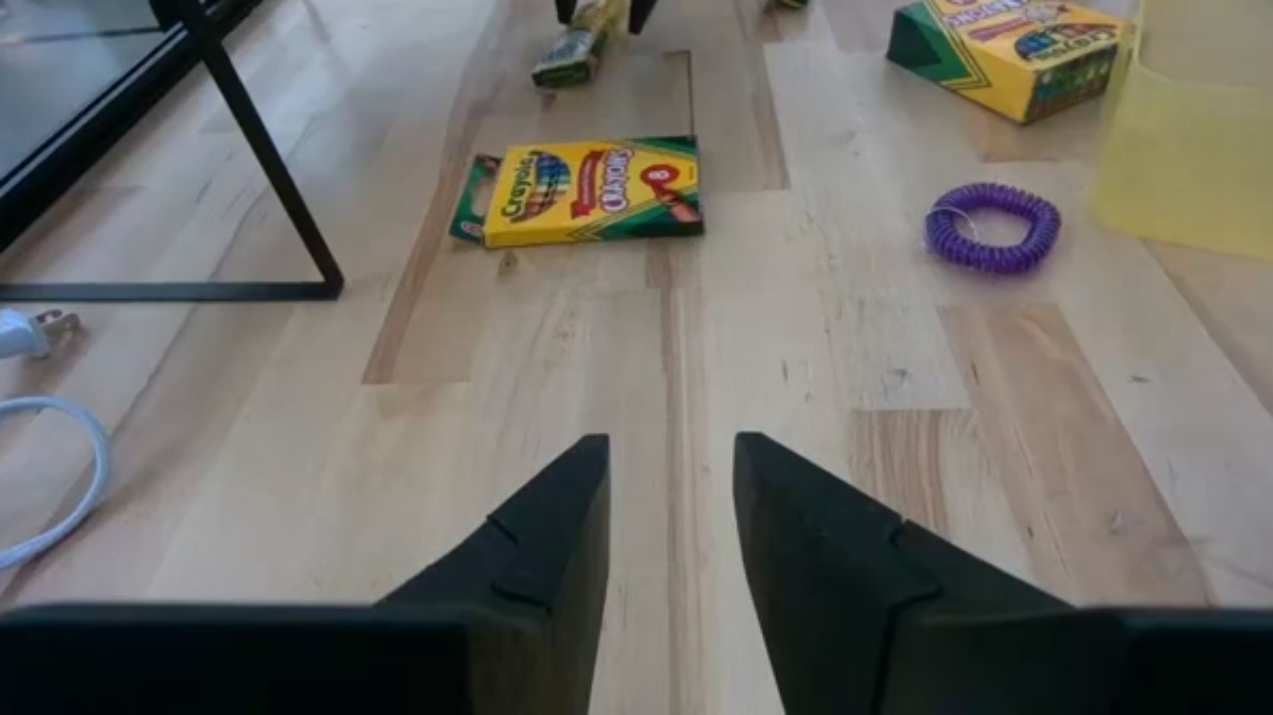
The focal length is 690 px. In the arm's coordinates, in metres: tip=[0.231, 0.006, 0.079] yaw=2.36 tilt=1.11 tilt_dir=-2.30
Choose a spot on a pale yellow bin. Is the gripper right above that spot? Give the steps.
Pale yellow bin: at (1195, 163)
Spot straight below the gripper: (697, 669)
Error right in the image ≈ 0.191 m
Error up in the image ≈ 0.152 m
Image right, in the arm's axes = (cos(yaw), sin(yaw)) = (cos(2.36), sin(2.36)) = (-0.710, 0.704)
Image up, in the arm's axes = (-sin(yaw), cos(yaw)) = (-0.704, -0.710)
Move = error right × image right + error up × image up = 0.191 × (-0.710, 0.704) + 0.152 × (-0.704, -0.710) = (-0.243, 0.027) m
Goal = tip + move = (0.231, 0.006) + (-0.243, 0.027) = (-0.012, 0.033) m
Length of the move = √((-0.243)² + 0.027²) = 0.244 m
Lined up (within 0.02 m)? 0.244 ≥ 0.02, so no
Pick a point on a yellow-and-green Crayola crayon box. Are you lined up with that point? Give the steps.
Yellow-and-green Crayola crayon box: at (1015, 45)
Spot straight below the gripper: (697, 669)
Error right in the image ≈ 0.181 m
Error up in the image ≈ 0.275 m
Image right, in the arm's axes = (cos(yaw), sin(yaw)) = (cos(2.36), sin(2.36)) = (-0.710, 0.704)
Image up, in the arm's axes = (-sin(yaw), cos(yaw)) = (-0.704, -0.710)
Move = error right × image right + error up × image up = 0.181 × (-0.710, 0.704) + 0.275 × (-0.704, -0.710) = (-0.322, -0.068) m
Goal = tip + move = (0.231, 0.006) + (-0.322, -0.068) = (-0.091, -0.062) m
Length of the move = √((-0.322)² + (-0.068)²) = 0.329 m
Lined up (within 0.02 m)? 0.329 ≥ 0.02, so no
